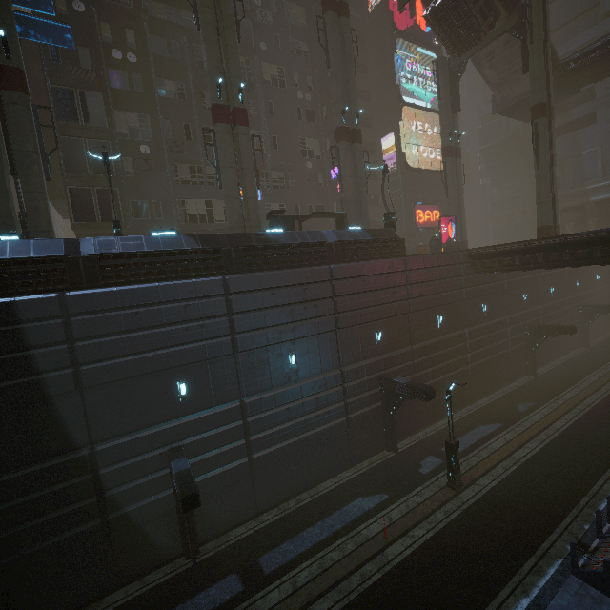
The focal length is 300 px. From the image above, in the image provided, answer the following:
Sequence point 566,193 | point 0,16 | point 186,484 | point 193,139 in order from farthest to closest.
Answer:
point 566,193 > point 193,139 > point 0,16 > point 186,484

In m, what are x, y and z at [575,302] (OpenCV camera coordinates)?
(29.54, -0.26, 33.34)

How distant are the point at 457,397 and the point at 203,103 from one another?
100.0 feet

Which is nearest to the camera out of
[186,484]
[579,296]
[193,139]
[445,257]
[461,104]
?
[186,484]

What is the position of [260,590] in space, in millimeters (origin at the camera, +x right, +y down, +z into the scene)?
(-1667, 10734, 11469)

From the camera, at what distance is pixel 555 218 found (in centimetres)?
2366

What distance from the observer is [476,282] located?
78.7 ft

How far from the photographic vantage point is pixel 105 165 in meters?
15.1

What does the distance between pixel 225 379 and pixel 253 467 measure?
15.2 ft

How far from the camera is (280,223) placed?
1939 cm

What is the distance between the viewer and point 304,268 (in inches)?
640

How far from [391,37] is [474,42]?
12.8 m

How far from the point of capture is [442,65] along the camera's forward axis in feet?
92.7

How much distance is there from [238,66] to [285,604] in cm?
2663

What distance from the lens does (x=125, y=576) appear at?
488 inches

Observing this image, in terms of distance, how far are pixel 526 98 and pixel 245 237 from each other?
33.1m

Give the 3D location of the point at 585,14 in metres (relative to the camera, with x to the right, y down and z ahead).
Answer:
(33.53, -34.67, 36.44)

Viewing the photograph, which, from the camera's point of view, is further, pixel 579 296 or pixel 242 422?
pixel 579 296

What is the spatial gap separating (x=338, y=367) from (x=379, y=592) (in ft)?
31.7

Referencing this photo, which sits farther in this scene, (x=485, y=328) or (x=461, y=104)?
(x=461, y=104)

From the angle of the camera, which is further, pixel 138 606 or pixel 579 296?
pixel 579 296

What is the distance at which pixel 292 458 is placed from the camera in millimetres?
16188

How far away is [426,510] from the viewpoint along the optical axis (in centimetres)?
1423
